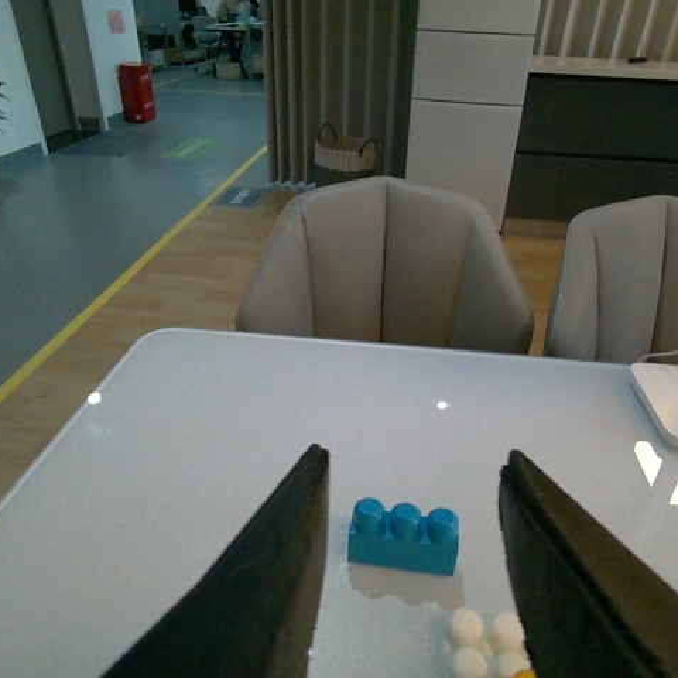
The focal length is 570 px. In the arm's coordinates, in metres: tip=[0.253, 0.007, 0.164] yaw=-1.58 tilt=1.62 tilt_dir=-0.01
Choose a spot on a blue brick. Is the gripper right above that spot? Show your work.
Blue brick: pixel (406, 534)
Going straight down, the gripper lands: below the image
Error right in the image ≈ 0.038 m
Error up in the image ≈ 0.265 m
Image right, in the arm's axes = (cos(yaw), sin(yaw)) = (cos(-1.58), sin(-1.58)) = (-0.009, -1.000)
Image up, in the arm's axes = (-sin(yaw), cos(yaw)) = (1.000, -0.009)
Move = error right × image right + error up × image up = 0.038 × (-0.009, -1.000) + 0.265 × (1.000, -0.009) = (0.265, -0.040) m
New position = tip + move = (0.253, 0.007) + (0.265, -0.040) = (0.518, -0.033) m
Length of the move = √(0.265² + (-0.040)²) = 0.268 m
Lined up (within 0.02 m)? 0.268 ≥ 0.02, so no
